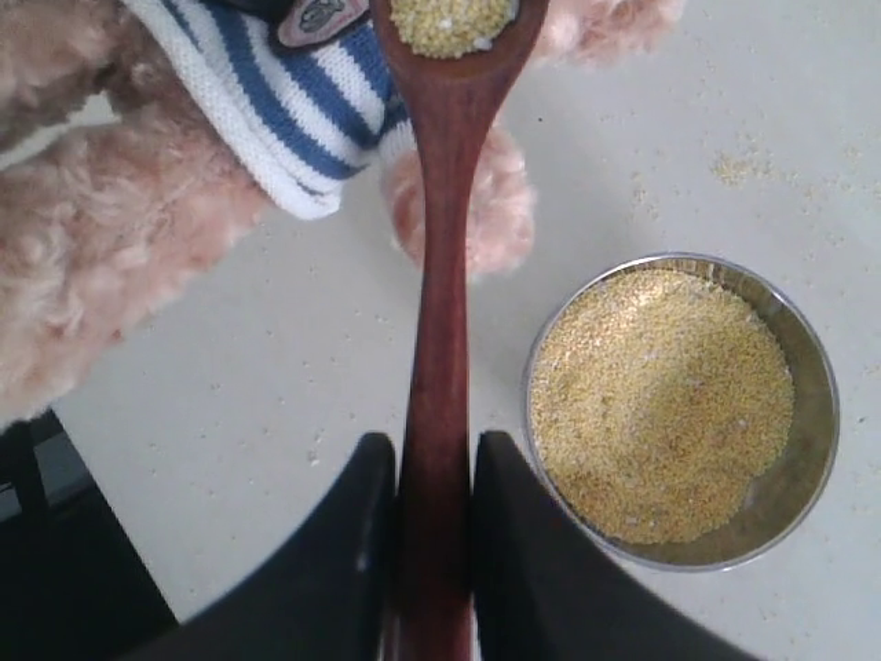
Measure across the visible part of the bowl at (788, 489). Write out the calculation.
Real size: about 13.7 cm
Opposite edges: (578, 290), (787, 534)
Apparent size = sqrt((787 - 578)^2 + (534 - 290)^2) = 321 px
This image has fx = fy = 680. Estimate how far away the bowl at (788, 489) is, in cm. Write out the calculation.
Distance from the camera = focal length * real size / apparent size = 680 * 13.7 / 321 = 29.0 cm
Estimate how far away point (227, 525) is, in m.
0.356
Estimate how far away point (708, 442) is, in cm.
33.2
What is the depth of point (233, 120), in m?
0.208
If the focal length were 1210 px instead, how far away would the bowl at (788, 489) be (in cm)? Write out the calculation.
Distance from the camera = focal length * real size / apparent size = 1210 * 13.7 / 321 = 51.6 cm
